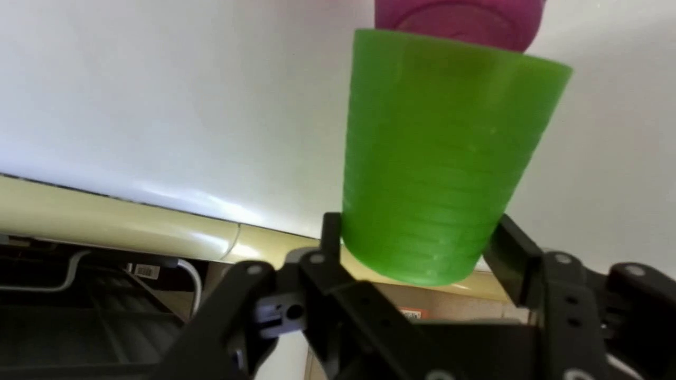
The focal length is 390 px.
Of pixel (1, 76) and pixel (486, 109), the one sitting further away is pixel (1, 76).
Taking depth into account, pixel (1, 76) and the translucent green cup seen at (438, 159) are 5.6 inches apart.
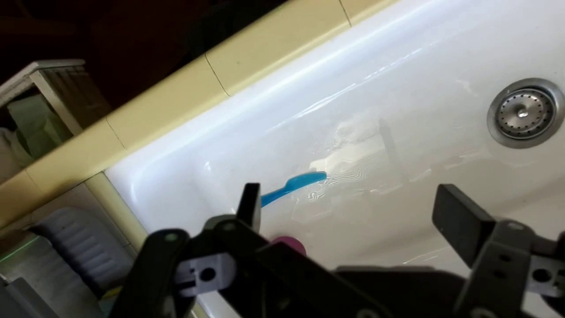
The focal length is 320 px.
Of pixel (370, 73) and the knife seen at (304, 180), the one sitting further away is the knife seen at (304, 180).
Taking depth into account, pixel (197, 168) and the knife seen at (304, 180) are 7.6 inches apart.
